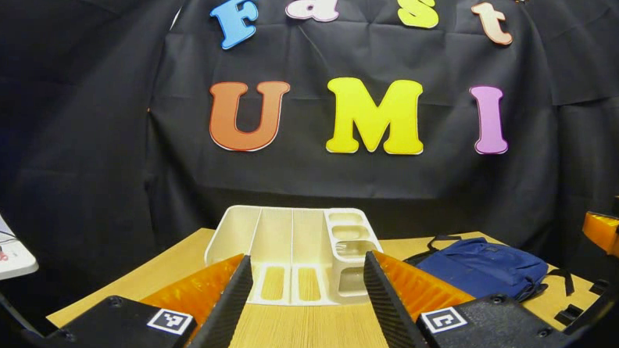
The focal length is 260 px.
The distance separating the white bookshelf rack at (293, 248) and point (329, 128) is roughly 47.3 centimeters.
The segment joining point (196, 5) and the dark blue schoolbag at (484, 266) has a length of 159.3 centimeters.
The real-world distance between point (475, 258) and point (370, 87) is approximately 72.1 centimeters.
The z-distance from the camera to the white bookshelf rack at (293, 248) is 63.8 centimeters.
